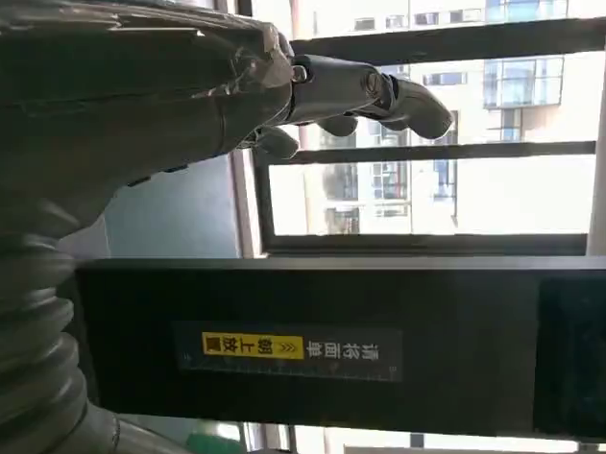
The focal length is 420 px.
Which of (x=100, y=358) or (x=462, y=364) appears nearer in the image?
(x=462, y=364)

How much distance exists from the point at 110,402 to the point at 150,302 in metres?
0.109

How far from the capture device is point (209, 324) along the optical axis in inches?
13.90

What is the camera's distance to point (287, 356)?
332 millimetres

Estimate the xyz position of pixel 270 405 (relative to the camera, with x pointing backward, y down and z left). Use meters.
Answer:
(-0.342, 0.147, 0.026)

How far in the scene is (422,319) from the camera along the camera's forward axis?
0.957ft

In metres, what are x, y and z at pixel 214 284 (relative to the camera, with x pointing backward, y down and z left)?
(-0.348, 0.047, 0.071)

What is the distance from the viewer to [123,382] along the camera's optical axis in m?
0.389

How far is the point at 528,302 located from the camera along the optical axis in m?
0.265

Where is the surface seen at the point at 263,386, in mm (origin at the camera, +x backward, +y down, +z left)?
(-342, 131, 31)

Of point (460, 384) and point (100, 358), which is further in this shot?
point (100, 358)

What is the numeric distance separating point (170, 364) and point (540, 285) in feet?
1.000

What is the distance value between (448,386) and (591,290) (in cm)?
11.9

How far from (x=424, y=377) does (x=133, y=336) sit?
0.252 meters

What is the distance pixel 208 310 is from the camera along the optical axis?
13.85 inches

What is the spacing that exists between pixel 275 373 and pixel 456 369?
0.470 ft

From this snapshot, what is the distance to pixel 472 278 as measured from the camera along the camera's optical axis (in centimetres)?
27.7

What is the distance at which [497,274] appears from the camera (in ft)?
0.886

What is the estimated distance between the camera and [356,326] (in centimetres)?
30.9

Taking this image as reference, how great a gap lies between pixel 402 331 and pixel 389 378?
3.9cm

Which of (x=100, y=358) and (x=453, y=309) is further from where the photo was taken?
(x=100, y=358)
